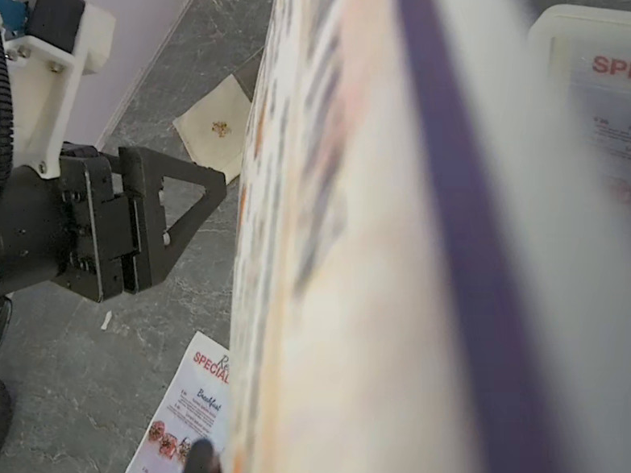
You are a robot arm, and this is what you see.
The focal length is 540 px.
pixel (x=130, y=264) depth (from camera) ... 0.25 m.
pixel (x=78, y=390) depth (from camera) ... 0.54 m.
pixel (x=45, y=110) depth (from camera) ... 0.24 m.
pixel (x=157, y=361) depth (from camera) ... 0.52 m.
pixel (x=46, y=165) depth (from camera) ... 0.24 m.
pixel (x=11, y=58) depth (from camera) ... 0.22 m.
